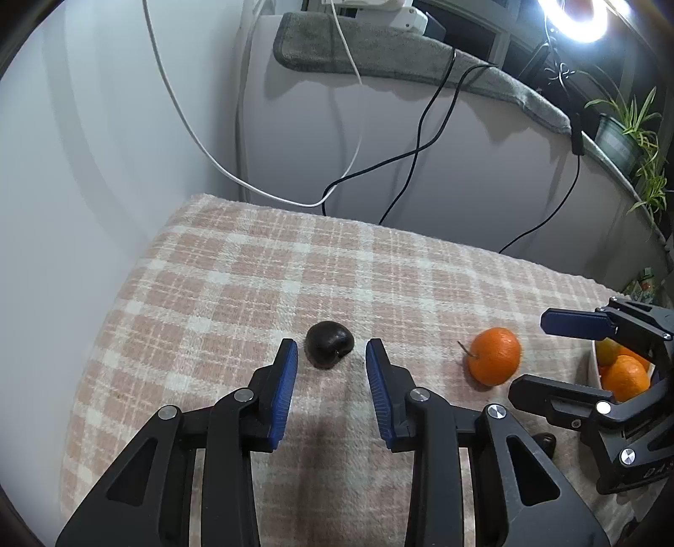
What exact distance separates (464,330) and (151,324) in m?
0.21

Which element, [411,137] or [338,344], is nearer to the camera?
[338,344]

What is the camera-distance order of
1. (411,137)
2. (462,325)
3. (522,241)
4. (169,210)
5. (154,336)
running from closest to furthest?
(154,336), (462,325), (169,210), (411,137), (522,241)

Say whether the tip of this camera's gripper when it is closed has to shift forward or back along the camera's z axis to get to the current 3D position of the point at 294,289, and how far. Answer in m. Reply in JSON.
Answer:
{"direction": "forward", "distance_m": 0.037}

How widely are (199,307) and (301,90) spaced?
0.28 m

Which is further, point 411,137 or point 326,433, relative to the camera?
point 411,137

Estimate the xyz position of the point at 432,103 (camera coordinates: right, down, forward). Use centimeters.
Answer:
(13.0, -22.7, 25.7)

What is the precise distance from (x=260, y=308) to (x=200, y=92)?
221mm

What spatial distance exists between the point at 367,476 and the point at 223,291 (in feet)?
0.45

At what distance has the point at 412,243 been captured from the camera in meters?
0.21

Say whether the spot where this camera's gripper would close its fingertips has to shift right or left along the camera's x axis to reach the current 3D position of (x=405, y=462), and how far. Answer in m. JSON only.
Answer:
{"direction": "right", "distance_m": 0.039}

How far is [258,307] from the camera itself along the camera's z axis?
154mm

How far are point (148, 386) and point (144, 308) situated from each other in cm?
5.3

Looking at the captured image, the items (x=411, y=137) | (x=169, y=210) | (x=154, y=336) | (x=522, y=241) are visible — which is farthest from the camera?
(x=522, y=241)

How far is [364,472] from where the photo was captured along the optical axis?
0.10 m

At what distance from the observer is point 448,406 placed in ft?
0.23

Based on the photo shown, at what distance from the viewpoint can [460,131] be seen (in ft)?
0.92

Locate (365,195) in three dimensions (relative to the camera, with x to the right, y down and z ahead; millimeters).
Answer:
(50, -128, 377)

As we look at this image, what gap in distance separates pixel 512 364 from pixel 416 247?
0.12 meters

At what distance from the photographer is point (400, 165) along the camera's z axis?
0.33m

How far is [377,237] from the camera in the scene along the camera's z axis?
21.1cm

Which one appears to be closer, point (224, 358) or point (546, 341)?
point (224, 358)

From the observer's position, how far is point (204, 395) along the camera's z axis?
0.372 ft

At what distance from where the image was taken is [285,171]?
35.2 cm

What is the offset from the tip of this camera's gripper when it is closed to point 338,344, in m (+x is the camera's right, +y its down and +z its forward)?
(0.003, -0.002, -0.002)

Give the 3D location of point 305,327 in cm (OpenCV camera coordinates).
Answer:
(-1.6, 2.9, 15.1)

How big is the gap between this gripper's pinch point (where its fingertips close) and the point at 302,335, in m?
0.02
